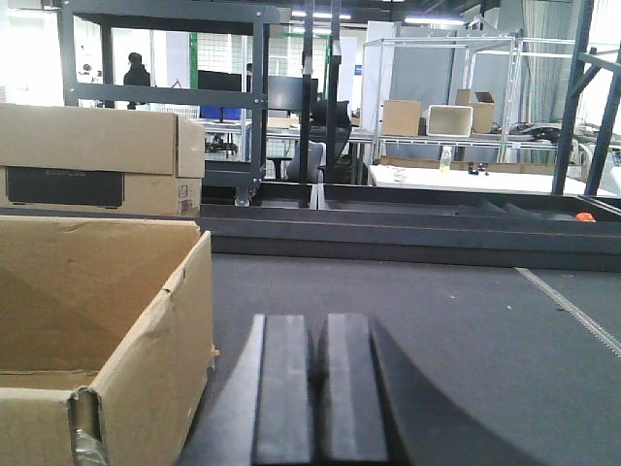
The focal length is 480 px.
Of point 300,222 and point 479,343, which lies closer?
point 479,343

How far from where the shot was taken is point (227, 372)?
63.1 cm

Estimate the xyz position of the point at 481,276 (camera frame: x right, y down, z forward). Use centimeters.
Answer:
(36.2, 12.5, 101.4)

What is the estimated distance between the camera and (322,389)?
0.082 metres

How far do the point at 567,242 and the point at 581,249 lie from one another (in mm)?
39

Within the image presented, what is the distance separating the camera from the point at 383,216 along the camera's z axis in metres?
1.222

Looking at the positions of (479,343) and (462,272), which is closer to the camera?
(479,343)

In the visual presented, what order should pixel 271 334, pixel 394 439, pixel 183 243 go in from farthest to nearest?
pixel 183 243
pixel 271 334
pixel 394 439

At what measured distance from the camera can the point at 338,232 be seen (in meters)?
1.046

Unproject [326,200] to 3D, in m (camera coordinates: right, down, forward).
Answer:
(0.058, -0.057, 1.662)

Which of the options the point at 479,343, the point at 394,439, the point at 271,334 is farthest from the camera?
the point at 479,343

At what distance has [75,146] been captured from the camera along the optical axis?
3.344 feet

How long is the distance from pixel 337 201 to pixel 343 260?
2.127 feet

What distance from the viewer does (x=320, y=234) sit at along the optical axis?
3.425ft

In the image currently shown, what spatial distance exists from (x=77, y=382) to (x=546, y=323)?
2.343ft

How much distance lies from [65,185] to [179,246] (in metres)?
0.623

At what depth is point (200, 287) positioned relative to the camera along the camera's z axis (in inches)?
20.66

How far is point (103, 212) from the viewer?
3.467ft

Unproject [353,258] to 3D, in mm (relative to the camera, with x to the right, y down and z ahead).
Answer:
(97, 93, 1061)

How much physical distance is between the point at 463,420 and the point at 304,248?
982 mm

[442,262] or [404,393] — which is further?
[442,262]

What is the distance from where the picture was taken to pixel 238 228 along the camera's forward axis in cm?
103.5

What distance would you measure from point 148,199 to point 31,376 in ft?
1.691
